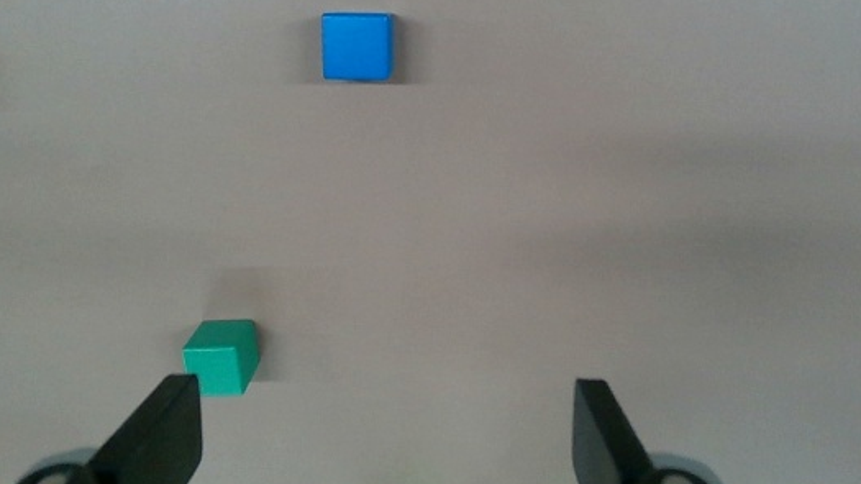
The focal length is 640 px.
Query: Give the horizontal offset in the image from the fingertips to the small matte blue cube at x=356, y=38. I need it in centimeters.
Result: left by 4.6 cm
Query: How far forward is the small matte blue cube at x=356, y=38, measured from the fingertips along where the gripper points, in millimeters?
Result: 332 mm
